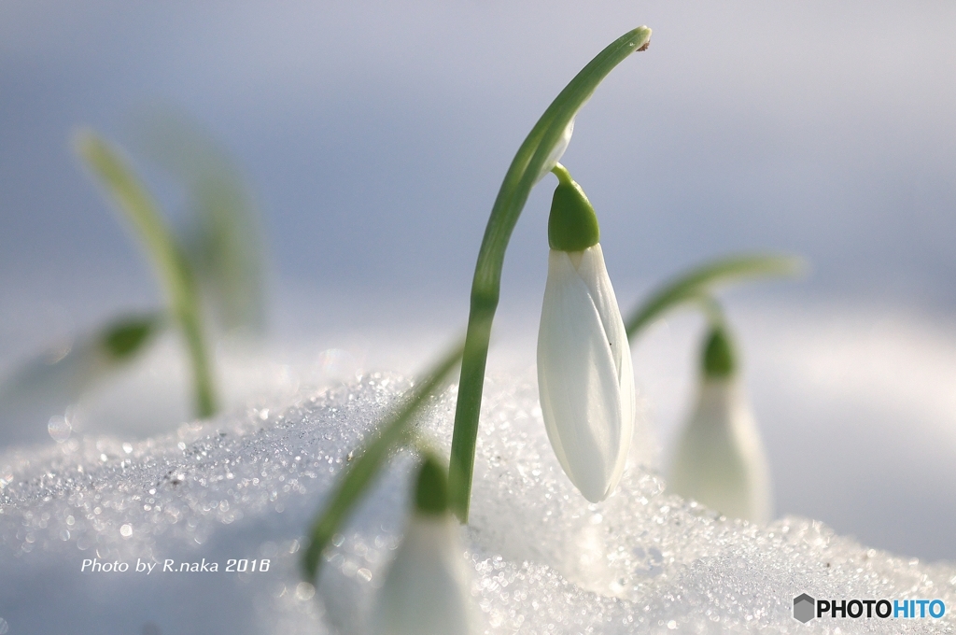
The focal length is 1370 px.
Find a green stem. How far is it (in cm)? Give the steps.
Pixel: (499, 245)
Endpoints: (452, 509), (639, 27)
Size in the image = sqrt((639 - 452)^2 + (509 - 27)^2) = 517 px
Actual size ≈ 4.6 cm
Depth = focal length * actual size / size in the image = 1370 * 4.6 / 517 = 12.2 cm
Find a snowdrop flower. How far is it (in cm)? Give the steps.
Pixel: (583, 351)
Endpoints: (563, 167), (597, 500)
Size in the image = sqrt((597 - 563)^2 + (500 - 167)^2) = 335 px
Actual size ≈ 3.0 cm
Depth = focal length * actual size / size in the image = 1370 * 3.0 / 335 = 12.3 cm
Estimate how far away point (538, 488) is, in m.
0.138
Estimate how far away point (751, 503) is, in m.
0.173
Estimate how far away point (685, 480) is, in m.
0.174
